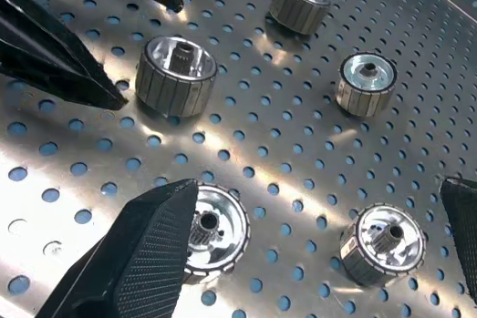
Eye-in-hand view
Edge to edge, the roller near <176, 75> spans 4 centimetres.
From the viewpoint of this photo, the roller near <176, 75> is 17 centimetres away.
